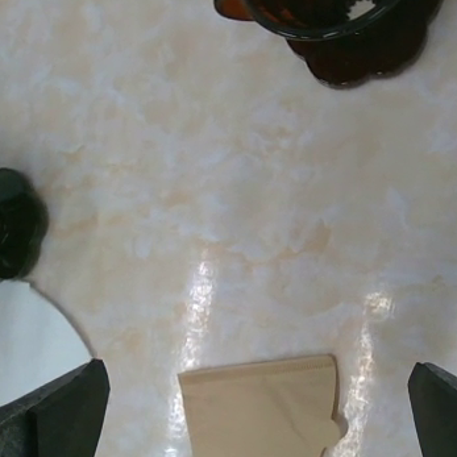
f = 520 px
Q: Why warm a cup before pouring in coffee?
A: A warm cup helps the coffee stay hot for longer.
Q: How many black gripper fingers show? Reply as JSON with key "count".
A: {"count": 2}
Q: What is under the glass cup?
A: a dark scalloped saucer
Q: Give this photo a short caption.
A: Brown paper and glass cup on a marbled surface
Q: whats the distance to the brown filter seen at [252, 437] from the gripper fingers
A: I'd put it at 21.0 cm.
